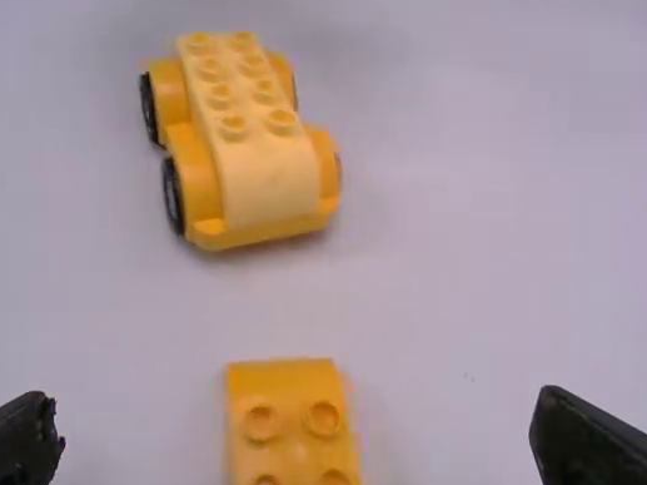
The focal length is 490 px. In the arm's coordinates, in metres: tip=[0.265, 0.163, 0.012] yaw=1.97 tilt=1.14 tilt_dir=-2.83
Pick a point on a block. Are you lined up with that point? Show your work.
Block: pixel (295, 461)
Going straight down, the gripper lands at: (270, 463)
Error right in the picture ≈ 0.007 m
Error up in the picture ≈ 0.000 m
Picture right, in the arm's axes = (cos(yaw), sin(yaw)) = (cos(1.97), sin(1.97)) = (-0.389, 0.921)
Picture up, in the arm's axes = (-sin(yaw), cos(yaw)) = (-0.921, -0.389)
Move = error right * picture right + error up * picture up = 0.007 * (-0.389, 0.921) + 0.000 * (-0.921, -0.389) = (-0.003, 0.006) m
New position = tip + move = (0.265, 0.163) + (-0.003, 0.006) = (0.262, 0.169) m
Length of the move = sqrt((-0.003)^2 + 0.006^2) = 0.007 m
Lined up (within 0.02 m)? 0.007 < 0.02, so yes
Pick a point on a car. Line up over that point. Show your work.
Car: pixel (255, 169)
Going straight down, the gripper lands at: (270, 463)
Error right in the picture ≈ -0.008 m
Error up in the picture ≈ 0.086 m
Picture right, in the arm's axes = (cos(yaw), sin(yaw)) = (cos(1.97), sin(1.97)) = (-0.389, 0.921)
Picture up, in the arm's axes = (-sin(yaw), cos(yaw)) = (-0.921, -0.389)
Move = error right * picture right + error up * picture up = -0.008 * (-0.389, 0.921) + 0.086 * (-0.921, -0.389) = (-0.076, -0.041) m
New position = tip + move = (0.265, 0.163) + (-0.076, -0.041) = (0.189, 0.122) m
Length of the move = sqrt((-0.076)^2 + (-0.041)^2) = 0.086 m
Lined up already (within 0.02 m)? 0.086 >= 0.02, so no
